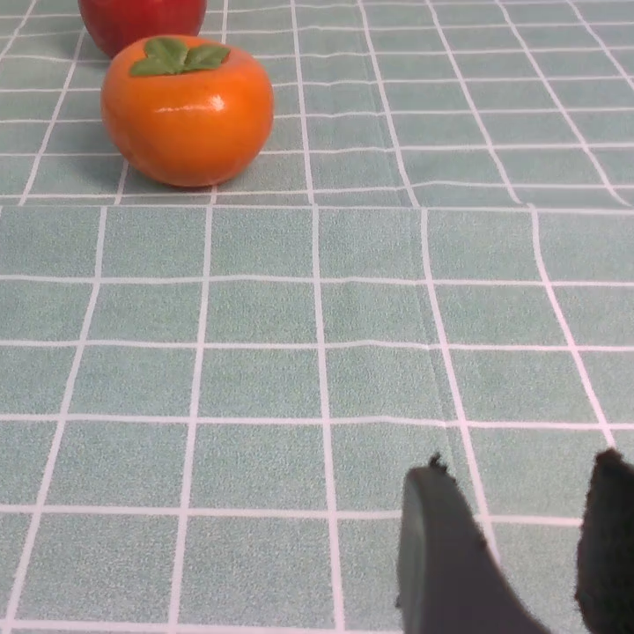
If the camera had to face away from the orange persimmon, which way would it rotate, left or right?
right
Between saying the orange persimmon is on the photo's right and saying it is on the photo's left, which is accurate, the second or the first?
the second
